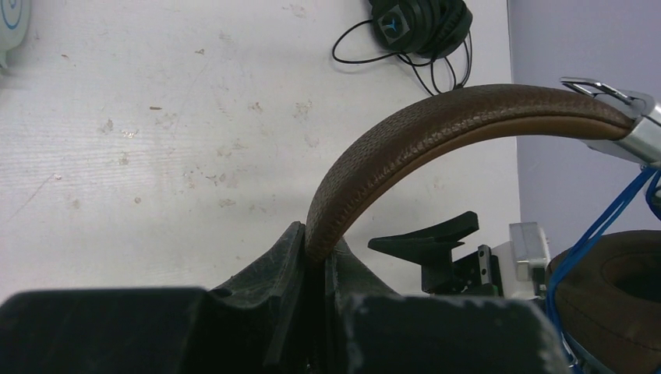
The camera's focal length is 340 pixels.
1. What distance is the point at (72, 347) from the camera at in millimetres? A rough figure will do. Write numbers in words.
thirty-one millimetres
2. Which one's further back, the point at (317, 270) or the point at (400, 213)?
the point at (400, 213)
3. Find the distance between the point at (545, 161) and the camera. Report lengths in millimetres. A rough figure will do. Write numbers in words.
seven hundred forty millimetres
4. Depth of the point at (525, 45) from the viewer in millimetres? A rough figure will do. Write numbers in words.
seven hundred fifty-six millimetres
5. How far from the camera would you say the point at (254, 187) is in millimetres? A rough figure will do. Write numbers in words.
four hundred fifty-five millimetres
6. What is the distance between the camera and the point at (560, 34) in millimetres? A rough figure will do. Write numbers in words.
six hundred ninety-five millimetres
